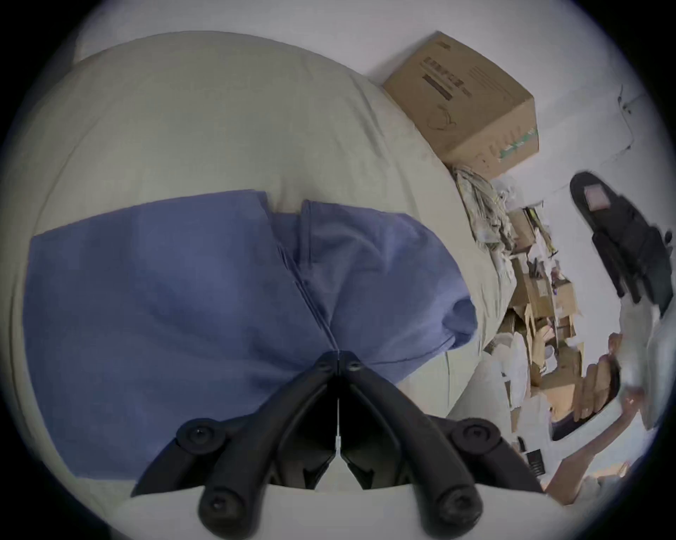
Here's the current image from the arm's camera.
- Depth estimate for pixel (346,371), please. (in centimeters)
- Pixel (346,371) sits about 8.4 centimeters away.
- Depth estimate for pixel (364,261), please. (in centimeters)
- Pixel (364,261) sits about 17.6 centimeters away.
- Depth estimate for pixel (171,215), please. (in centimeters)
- Pixel (171,215) sits about 10.5 centimeters away.
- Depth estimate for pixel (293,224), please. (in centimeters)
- Pixel (293,224) sits about 16.0 centimeters away.
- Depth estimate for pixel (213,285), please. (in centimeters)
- Pixel (213,285) sits about 11.0 centimeters away.
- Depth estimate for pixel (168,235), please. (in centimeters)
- Pixel (168,235) sits about 10.1 centimeters away.
